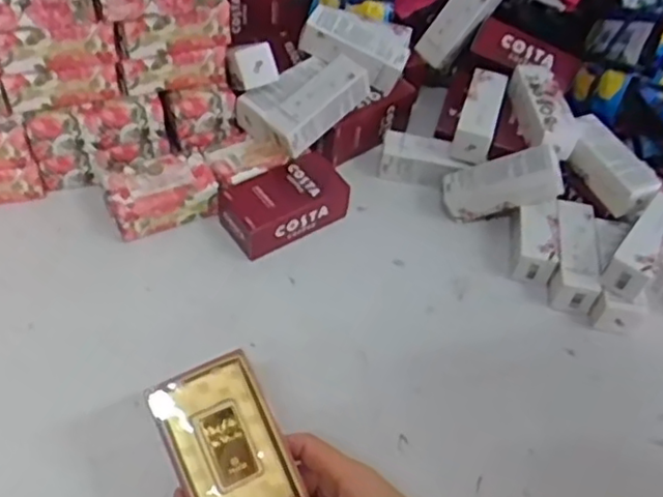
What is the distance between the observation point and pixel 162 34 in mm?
571

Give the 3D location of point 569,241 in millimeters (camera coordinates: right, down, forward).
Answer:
(213, -6, 614)

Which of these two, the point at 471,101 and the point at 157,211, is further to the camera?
the point at 471,101

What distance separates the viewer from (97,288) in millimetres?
573

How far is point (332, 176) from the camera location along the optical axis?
619 mm

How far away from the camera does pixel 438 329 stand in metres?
0.578

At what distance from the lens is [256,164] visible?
0.629m

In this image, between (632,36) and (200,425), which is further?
(632,36)

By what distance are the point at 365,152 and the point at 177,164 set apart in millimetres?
194

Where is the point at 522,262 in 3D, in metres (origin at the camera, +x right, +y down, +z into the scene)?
(0.166, 0.012, 0.596)

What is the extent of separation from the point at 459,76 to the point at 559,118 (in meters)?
0.129

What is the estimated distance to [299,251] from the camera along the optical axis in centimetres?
62.6

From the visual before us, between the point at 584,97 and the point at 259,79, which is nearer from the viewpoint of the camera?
the point at 259,79

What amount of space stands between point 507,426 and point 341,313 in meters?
0.160

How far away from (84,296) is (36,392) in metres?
0.089

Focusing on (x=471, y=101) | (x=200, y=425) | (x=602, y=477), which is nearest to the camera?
(x=200, y=425)

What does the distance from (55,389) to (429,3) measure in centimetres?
51.4

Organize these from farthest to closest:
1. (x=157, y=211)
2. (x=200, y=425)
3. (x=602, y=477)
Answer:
(x=157, y=211) > (x=602, y=477) > (x=200, y=425)

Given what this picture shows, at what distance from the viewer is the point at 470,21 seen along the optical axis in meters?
0.703

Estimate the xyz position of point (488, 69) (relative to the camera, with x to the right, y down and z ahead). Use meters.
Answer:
(0.158, -0.180, 0.690)

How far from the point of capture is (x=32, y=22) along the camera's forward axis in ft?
1.707

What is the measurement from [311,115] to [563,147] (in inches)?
9.31

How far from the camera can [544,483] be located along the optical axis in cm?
49.8
